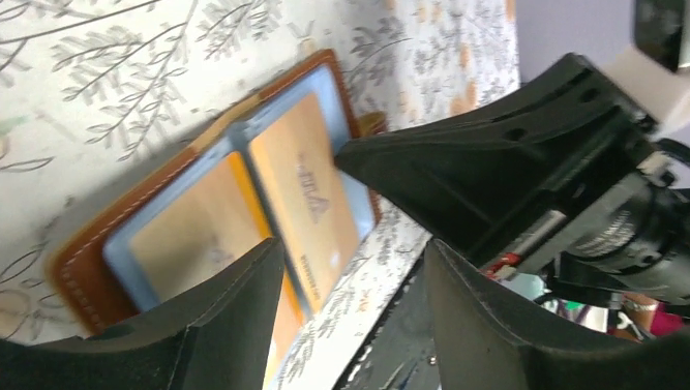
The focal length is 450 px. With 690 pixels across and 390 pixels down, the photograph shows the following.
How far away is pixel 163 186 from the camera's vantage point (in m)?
0.138

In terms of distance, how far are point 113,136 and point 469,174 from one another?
14.5cm

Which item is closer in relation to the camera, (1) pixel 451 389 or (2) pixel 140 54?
(1) pixel 451 389

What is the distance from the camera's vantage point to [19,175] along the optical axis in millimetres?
114

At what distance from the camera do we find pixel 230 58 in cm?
16.8

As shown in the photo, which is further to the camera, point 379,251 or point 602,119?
point 379,251

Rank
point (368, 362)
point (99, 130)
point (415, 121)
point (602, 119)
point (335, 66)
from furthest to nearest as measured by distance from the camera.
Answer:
point (415, 121) > point (368, 362) > point (335, 66) > point (602, 119) > point (99, 130)

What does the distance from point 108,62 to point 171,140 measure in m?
0.030

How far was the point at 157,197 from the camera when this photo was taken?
13.5 cm

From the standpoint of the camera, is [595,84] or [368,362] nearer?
[595,84]

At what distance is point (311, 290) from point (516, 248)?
9.5 centimetres

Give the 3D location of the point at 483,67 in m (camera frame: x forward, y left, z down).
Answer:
(0.432, -0.137, -0.126)

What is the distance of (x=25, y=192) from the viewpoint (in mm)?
115

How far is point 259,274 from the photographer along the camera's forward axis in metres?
0.117

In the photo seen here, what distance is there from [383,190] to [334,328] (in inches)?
3.18

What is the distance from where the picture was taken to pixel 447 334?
114 mm

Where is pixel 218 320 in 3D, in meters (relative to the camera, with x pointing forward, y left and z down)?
(0.085, 0.024, 0.024)

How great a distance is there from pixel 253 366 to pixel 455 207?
13.2 centimetres

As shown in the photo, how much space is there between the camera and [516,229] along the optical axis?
0.201 meters

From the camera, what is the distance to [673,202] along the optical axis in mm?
209

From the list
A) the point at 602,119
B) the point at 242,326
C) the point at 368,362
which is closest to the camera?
the point at 242,326

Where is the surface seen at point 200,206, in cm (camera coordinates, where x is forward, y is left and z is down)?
(14.7, 4.7, 0.4)

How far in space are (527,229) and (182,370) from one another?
0.166 meters
